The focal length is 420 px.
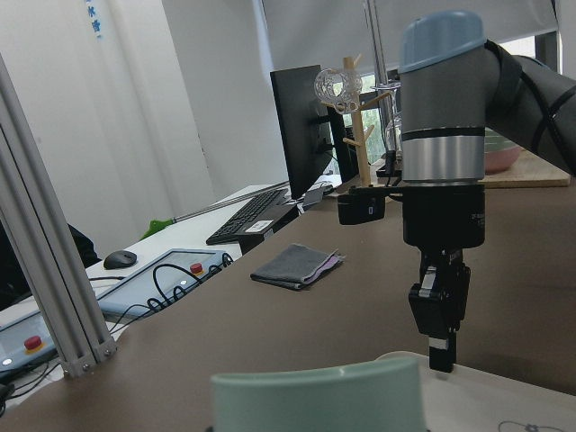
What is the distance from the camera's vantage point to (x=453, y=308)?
394 millimetres

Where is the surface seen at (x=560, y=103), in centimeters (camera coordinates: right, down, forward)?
(25.7, -10.9, 39.5)

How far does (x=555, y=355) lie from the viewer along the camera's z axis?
425 millimetres

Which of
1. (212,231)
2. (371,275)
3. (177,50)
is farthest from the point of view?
(177,50)

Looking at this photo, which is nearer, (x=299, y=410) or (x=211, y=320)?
(x=299, y=410)

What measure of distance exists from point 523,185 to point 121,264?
3.494ft

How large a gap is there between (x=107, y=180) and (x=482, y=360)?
8.615 feet

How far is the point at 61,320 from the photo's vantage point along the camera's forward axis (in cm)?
54.2

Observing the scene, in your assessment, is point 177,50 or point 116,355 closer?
point 116,355

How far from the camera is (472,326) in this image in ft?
1.628

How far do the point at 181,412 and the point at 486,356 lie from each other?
1.097 feet

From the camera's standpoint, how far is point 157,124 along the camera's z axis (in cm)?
251.4

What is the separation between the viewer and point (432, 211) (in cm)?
38.0

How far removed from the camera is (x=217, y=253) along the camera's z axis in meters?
1.085

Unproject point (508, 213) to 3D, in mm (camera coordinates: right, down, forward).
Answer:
(411, -9, 781)

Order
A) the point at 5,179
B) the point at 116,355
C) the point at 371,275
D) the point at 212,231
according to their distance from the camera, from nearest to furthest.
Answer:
the point at 5,179, the point at 116,355, the point at 371,275, the point at 212,231

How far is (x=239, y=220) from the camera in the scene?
1.369 m

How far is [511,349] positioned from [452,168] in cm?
22.0

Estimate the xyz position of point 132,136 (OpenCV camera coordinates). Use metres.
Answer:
(-0.969, -0.512, 2.606)

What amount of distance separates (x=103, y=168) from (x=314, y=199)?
1.848m

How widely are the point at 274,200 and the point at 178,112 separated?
1.258 meters

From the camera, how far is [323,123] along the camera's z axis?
4.345 feet

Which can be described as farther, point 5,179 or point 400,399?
point 5,179
